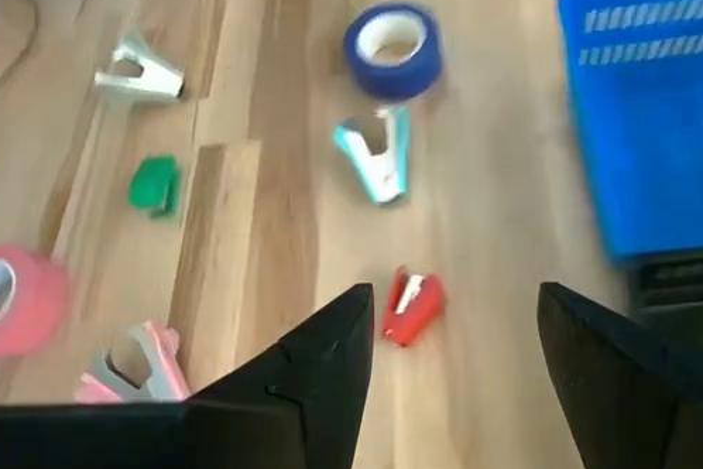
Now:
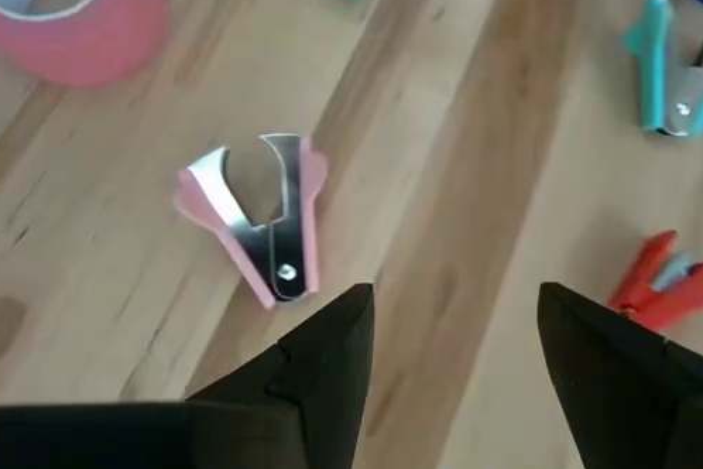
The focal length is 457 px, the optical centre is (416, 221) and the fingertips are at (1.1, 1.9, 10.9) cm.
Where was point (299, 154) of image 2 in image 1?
[148, 332]
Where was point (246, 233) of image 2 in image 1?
[133, 395]
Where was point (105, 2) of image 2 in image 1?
[20, 296]
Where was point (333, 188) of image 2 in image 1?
[188, 340]
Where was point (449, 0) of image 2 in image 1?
[229, 185]
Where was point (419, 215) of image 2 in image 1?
[247, 332]
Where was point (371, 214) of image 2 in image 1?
[216, 345]
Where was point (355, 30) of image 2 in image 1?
[178, 234]
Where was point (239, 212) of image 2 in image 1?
[126, 384]
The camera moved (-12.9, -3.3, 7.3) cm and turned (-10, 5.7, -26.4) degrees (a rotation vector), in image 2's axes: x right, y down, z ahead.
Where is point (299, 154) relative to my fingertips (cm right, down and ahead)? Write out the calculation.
In image 1: (148, 332)
Lens distortion: small
Without the rotation = (148, 332) rotated by (10, -5.7, 26.4) degrees = (80, 109)
Shift in x = 80 - 299 = -219 px
Pixels from centre = 80 - 416 = -336 px
Depth = (focal length * move right - pixels from centre * move ahead) / shift = (457 * (-12.9) - (-336) * 7.3) / (-219) = (-5895.3 - (-2452.8)) / (-219) = -3442.5 / (-219) = 15.7 cm
Right of the camera = (x - centre x) * depth / focal length = (299 - 416) * 15.7 / 457 = -4.0 cm
Down from the camera = (y - centre y) * depth / focal length = (154 - 221) * 15.7 / 457 = -2.3 cm
Offset = (right, down, depth) - fingertips = (-4.0, -2.3, 15.7) - (1.1, 1.9, 10.9) = (-5.1, -4.2, 4.8) cm
Between the fingers? no
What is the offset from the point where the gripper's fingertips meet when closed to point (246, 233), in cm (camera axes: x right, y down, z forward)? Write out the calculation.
In image 1: (133, 395)
Lens distortion: small
Without the rotation = (133, 395) rotated by (10, -5.7, 26.4) degrees = (42, 162)
Shift in x = 42 - 246 = -204 px
Pixels from centre = 42 - 416 = -374 px
Depth = (focal length * move right - pixels from centre * move ahead) / shift = (457 * (-12.9) - (-374) * 7.3) / (-204) = (-5895.3 - (-2730.2)) / (-204) = -3165.1 / (-204) = 15.5 cm
Right of the camera = (x - centre x) * depth / focal length = (246 - 416) * 15.5 / 457 = -5.8 cm
Down from the camera = (y - centre y) * depth / focal length = (233 - 221) * 15.5 / 457 = 0.4 cm
Offset = (right, down, depth) - fingertips = (-5.8, 0.4, 15.5) - (1.1, 1.9, 10.9) = (-6.9, -1.5, 4.6) cm
Between the fingers? no
